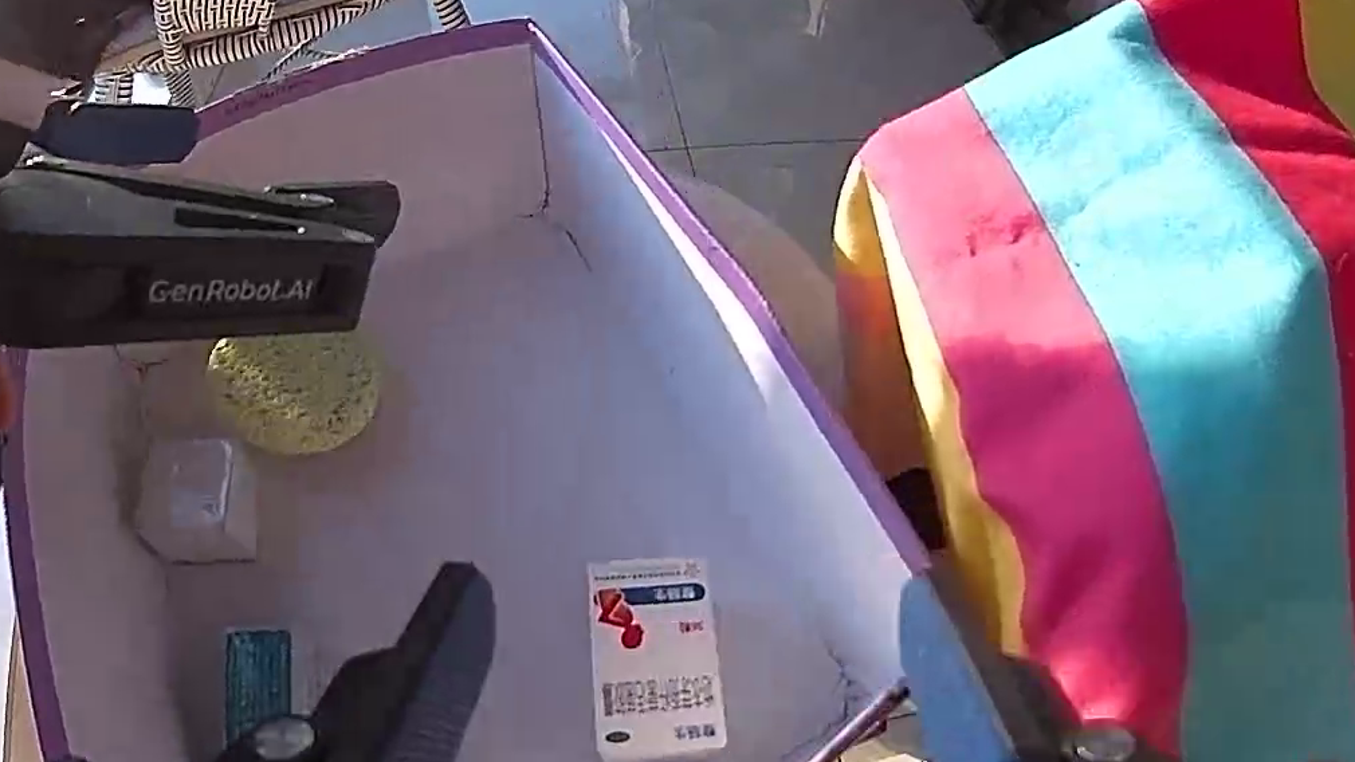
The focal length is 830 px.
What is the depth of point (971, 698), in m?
0.09
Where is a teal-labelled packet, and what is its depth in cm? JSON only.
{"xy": [260, 680], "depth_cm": 25.6}
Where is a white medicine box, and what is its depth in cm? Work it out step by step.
Pixel: (660, 663)
Edges: (591, 664), (718, 654)
Size in pixels = √((718 − 591)² + (664 − 654)²) = 127 px
Physical size ≈ 4.2 cm
Distance from the camera = focal length × physical size ÷ size in pixels = 830 × 4.2 ÷ 127 = 27.4 cm
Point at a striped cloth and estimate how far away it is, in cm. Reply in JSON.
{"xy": [1288, 401], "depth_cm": 15.1}
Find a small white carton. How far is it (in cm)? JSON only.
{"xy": [195, 495], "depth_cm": 28.8}
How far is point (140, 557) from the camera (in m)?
0.27
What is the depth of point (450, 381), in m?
0.36
